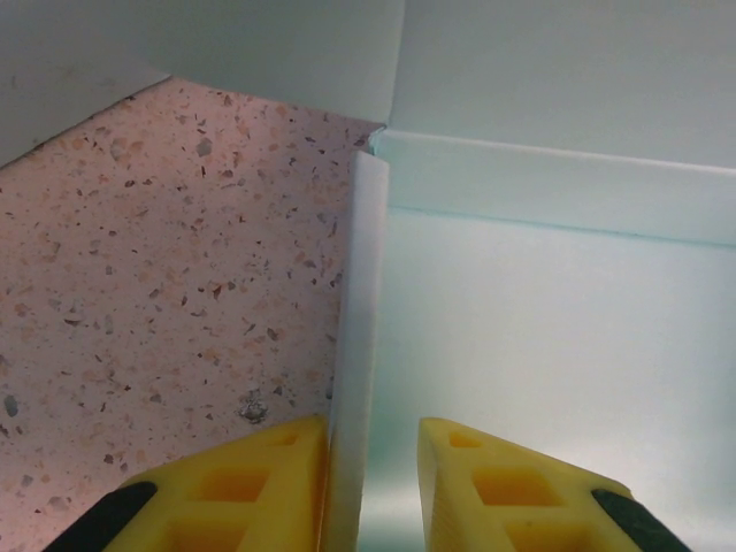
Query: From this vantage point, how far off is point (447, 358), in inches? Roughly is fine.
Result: 5 in
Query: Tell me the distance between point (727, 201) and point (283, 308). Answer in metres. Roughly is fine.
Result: 0.11 m
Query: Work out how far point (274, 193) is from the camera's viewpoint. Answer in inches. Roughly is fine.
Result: 5 in
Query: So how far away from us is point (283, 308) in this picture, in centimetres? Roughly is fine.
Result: 12 cm
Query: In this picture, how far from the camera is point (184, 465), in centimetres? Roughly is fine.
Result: 7 cm
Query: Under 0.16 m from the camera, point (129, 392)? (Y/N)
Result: Y
